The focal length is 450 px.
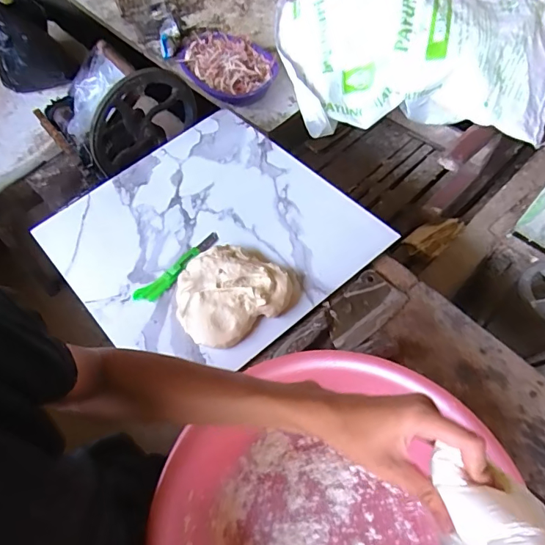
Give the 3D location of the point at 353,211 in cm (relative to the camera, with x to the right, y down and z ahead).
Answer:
(14.0, -10.6, 82.8)

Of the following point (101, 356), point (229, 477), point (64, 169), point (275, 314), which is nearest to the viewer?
point (101, 356)

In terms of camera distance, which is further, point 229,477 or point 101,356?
point 229,477

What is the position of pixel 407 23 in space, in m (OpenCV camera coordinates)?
(0.316, -0.592, 1.156)

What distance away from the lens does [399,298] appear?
75.3 centimetres

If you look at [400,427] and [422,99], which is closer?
[400,427]

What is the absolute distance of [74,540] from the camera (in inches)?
12.17

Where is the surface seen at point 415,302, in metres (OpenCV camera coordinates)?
(0.227, 0.050, 0.753)

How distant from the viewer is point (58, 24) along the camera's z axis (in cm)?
145.3

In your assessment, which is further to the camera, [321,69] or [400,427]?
[321,69]

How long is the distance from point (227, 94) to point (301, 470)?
0.991 m

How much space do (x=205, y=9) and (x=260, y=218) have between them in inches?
42.06

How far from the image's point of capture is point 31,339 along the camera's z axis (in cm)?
33.0

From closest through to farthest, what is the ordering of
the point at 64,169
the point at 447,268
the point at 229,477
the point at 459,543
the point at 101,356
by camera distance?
the point at 459,543
the point at 101,356
the point at 229,477
the point at 447,268
the point at 64,169

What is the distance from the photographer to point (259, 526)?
575 mm

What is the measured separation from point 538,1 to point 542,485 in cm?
122.1

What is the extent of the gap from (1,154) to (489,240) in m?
1.274

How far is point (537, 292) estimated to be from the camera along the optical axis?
1.002 metres

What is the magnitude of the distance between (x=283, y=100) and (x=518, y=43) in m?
0.562

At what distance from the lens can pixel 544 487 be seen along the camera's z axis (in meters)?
0.612

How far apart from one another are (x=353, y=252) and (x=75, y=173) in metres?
0.764

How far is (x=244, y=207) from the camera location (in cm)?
83.2

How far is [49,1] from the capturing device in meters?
1.380
